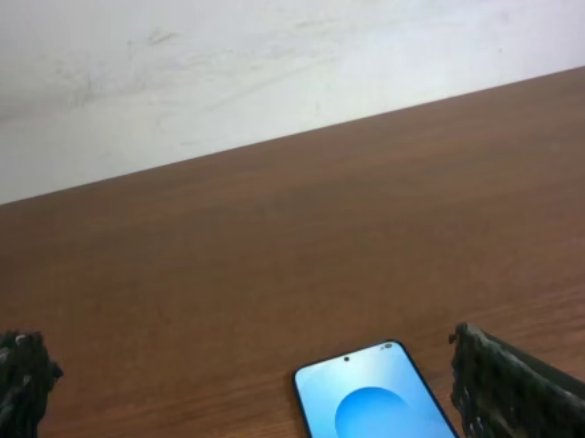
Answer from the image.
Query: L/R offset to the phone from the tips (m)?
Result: Right by 0.066m
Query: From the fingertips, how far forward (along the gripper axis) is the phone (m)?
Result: ~0.104m
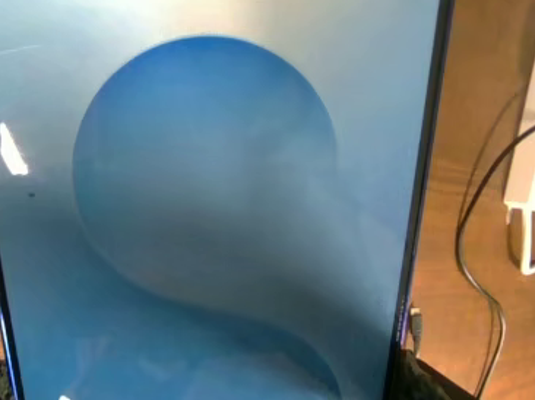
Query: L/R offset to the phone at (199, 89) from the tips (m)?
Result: Left by 0.001m
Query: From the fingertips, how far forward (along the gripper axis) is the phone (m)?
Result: ~0.005m
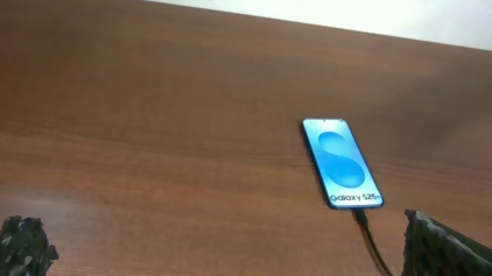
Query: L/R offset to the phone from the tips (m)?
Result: Right by 0.157m
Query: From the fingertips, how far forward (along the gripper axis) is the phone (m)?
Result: ~0.343m
